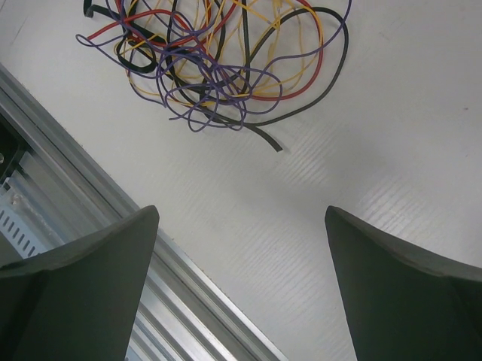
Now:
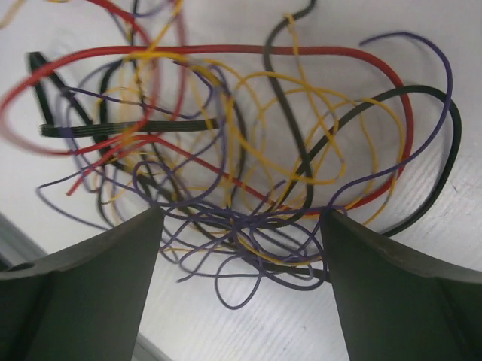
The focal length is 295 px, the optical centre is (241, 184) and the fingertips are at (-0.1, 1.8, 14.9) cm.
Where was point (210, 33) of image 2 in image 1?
out of view
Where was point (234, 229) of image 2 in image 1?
[208, 72]
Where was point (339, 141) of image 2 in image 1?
[282, 28]
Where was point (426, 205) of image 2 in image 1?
[326, 90]
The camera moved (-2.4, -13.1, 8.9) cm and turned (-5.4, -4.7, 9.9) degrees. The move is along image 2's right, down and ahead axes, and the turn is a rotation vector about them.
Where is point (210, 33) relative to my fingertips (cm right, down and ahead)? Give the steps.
Same point in image 1: out of view, so can't triangulate
Depth by eye ≈ 17.0 cm
Right of the camera = (x - centre x) * depth / focal length = (210 - 241) * 17.0 / 295 = -1.8 cm
Down from the camera = (y - centre y) * depth / focal length = (33 - 184) * 17.0 / 295 = -8.7 cm
Offset = (right, down, depth) - fingertips = (-1.8, -8.7, 17.0) - (-0.1, 1.8, 14.9) = (-1.7, -10.5, 2.1) cm
Would the fingertips close on that exact spot? no
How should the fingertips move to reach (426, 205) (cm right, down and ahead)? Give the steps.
Same point in image 1: (326, 90)
Lens distortion: small
Without the rotation = (326, 90) rotated by (5.4, 4.7, -9.9) degrees = (335, 39)
Disparity in y = 39 - 205 = -166 px
Pixels from centre = 39 - 184 = -145 px
Depth = (focal length * move down - pixels from centre * move ahead) / disparity = (295 * (-13.1) - (-145) * 8.9) / (-166) = (-3864.5 - (-1290.5)) / (-166) = -2574 / (-166) = 15.5 cm
Right of the camera = (x - centre x) * depth / focal length = (426 - 241) * 15.5 / 295 = 9.7 cm
Down from the camera = (y - centre y) * depth / focal length = (205 - 184) * 15.5 / 295 = 1.1 cm
Offset = (right, down, depth) - fingertips = (9.7, 1.1, 15.5) - (-0.1, 1.8, 14.9) = (9.8, -0.7, 0.6) cm
Would the fingertips close on that exact spot? no
